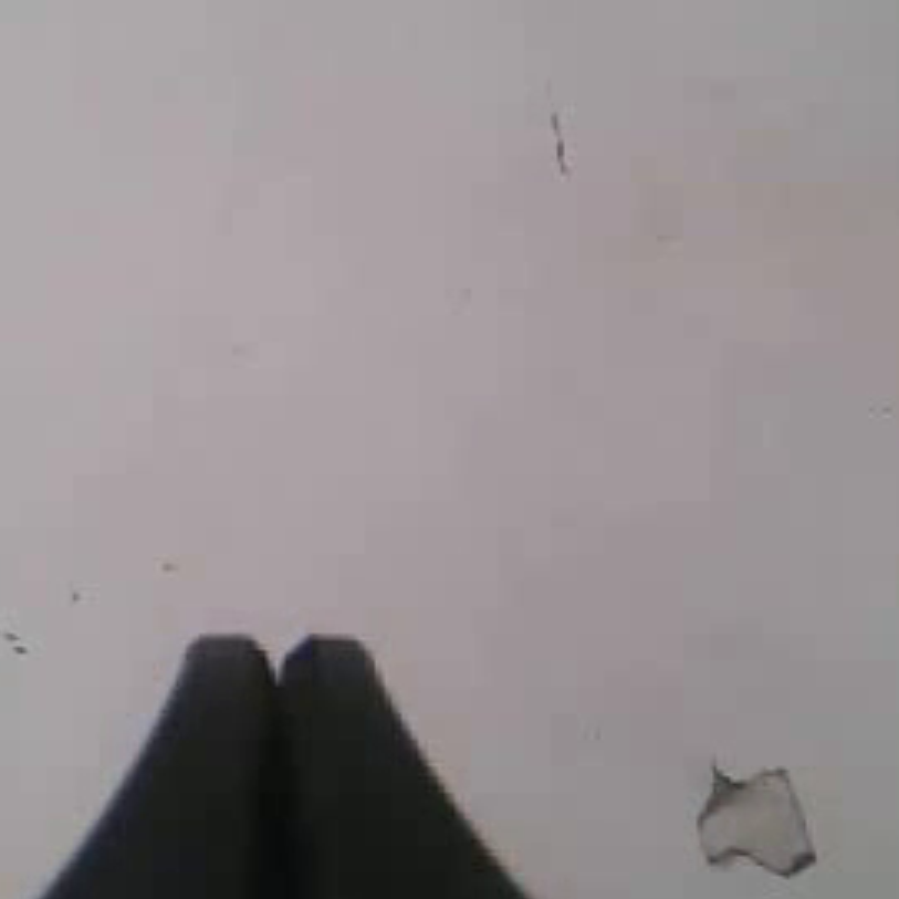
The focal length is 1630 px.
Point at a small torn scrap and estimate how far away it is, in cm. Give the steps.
Location: (748, 817)
Opposite edges: (701, 818), (804, 823)
Size in the image = sqrt((804 - 701)^2 + (823 - 818)^2) = 103 px
Physical size: about 1.8 cm
Depth = focal length * physical size / size in the image = 1630 * 1.8 / 103 = 28.5 cm
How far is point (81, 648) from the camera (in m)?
0.30
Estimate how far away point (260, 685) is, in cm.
10.7
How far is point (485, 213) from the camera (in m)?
0.42
